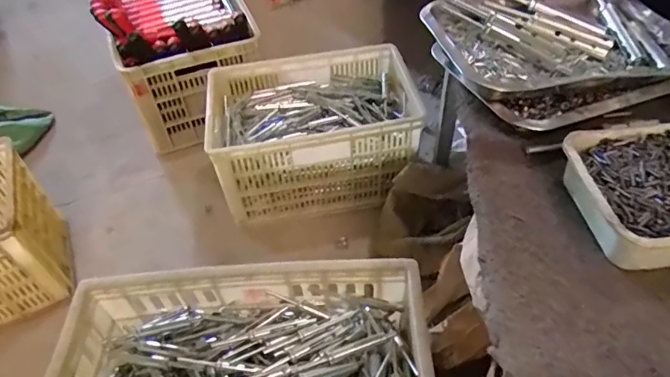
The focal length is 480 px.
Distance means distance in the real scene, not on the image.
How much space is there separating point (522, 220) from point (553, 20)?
262 millimetres

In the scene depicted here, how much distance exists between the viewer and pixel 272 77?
45.96 inches

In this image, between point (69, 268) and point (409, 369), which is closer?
point (409, 369)

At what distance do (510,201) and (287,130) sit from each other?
27.89 inches

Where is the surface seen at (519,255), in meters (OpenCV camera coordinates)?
(0.144, 0.052, 0.373)

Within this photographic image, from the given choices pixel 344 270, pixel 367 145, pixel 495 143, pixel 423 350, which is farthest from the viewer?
pixel 367 145

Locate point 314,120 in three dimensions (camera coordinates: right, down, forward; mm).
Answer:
(-48, -157, 1108)

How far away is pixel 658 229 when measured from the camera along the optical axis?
352 millimetres

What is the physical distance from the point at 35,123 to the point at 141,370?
108.6 cm

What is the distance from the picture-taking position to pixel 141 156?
4.076 ft

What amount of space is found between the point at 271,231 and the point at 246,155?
0.274 metres

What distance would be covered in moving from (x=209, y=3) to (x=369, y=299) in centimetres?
94.8

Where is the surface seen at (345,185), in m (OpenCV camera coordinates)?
(0.024, -0.006, 1.089)

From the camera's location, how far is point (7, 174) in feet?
3.299

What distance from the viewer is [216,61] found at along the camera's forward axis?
3.745 ft

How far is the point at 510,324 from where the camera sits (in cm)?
33.5

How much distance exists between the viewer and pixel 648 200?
367 mm

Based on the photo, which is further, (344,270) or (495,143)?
(344,270)

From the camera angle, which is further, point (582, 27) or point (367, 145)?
point (367, 145)

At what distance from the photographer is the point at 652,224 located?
1.162 feet

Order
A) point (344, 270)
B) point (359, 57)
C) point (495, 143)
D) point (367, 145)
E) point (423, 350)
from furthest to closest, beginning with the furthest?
1. point (359, 57)
2. point (367, 145)
3. point (344, 270)
4. point (423, 350)
5. point (495, 143)

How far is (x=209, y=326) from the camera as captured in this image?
0.739m

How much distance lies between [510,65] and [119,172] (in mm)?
1053
